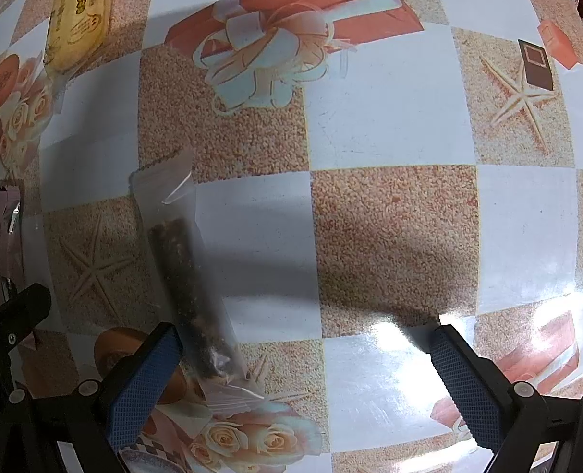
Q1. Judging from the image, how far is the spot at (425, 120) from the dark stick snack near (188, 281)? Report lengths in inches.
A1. 5.0 inches

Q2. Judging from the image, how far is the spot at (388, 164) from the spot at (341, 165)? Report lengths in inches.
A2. 0.8 inches

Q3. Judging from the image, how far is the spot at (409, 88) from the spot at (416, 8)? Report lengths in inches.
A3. 1.9 inches

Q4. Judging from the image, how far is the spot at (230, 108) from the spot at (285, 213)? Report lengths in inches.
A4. 2.0 inches

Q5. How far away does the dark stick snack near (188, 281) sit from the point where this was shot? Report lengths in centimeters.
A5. 12.8 centimeters

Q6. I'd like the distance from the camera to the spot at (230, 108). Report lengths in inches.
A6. 4.6 inches

